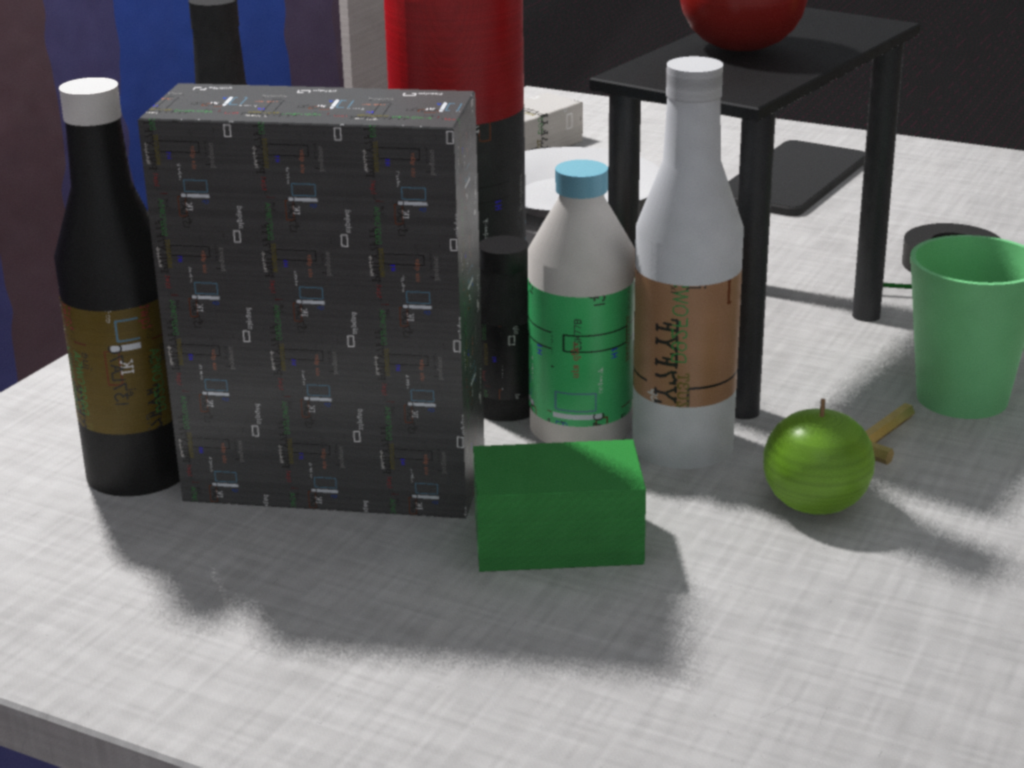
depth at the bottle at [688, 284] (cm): 93.7
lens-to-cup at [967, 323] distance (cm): 100.3
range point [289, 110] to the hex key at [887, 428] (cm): 40.3
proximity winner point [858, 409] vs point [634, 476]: point [634, 476]
